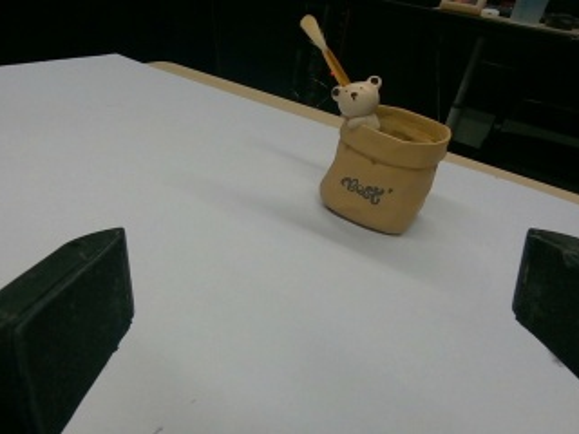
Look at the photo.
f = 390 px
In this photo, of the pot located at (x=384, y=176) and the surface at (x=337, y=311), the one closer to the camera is the surface at (x=337, y=311).
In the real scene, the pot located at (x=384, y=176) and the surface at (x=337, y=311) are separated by 10 centimeters, point to point.
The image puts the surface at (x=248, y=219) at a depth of 30 centimeters.
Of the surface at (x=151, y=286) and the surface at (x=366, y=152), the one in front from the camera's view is the surface at (x=151, y=286).
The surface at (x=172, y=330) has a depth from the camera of 21 centimeters.
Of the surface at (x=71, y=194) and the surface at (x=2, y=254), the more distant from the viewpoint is the surface at (x=71, y=194).
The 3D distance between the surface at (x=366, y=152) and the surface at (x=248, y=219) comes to 10 centimeters.
